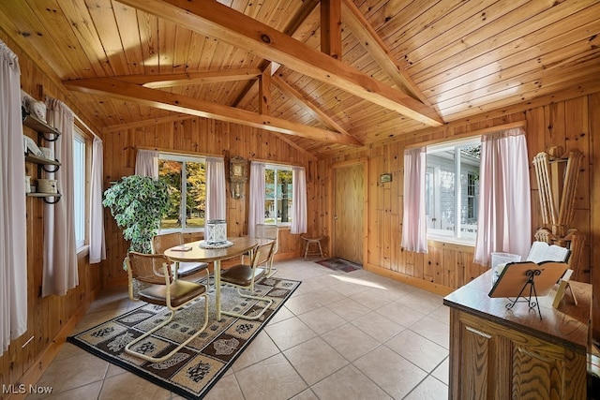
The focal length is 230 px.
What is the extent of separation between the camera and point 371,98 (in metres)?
2.40

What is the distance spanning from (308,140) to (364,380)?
4234 millimetres

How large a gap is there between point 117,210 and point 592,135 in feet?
17.5

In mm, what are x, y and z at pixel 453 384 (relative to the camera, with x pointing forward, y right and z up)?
(1249, 837, -1009)

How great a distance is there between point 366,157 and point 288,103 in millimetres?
1776

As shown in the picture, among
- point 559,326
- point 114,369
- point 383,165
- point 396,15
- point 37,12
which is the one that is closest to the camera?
point 559,326

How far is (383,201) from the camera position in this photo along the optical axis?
412 cm

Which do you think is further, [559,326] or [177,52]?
[177,52]

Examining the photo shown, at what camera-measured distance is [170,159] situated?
4.07 meters

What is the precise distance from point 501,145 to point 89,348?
181 inches

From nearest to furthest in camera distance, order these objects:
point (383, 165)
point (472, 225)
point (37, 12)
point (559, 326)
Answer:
point (559, 326)
point (37, 12)
point (472, 225)
point (383, 165)

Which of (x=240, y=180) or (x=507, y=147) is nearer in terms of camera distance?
(x=507, y=147)

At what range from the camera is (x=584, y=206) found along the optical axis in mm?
2154

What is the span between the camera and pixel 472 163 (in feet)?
13.8

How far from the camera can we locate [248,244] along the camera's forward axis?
2.90m

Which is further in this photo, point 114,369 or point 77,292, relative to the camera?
point 77,292

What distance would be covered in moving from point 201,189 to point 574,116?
505 centimetres

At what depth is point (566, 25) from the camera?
1.78 m

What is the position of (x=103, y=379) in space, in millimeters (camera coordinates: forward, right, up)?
(1678, -1441, -1320)

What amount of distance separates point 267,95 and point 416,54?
190cm

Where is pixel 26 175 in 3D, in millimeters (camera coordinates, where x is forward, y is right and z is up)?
(1645, -1965, 175)

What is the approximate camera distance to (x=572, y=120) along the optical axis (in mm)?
2227

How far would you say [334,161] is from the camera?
5.24m
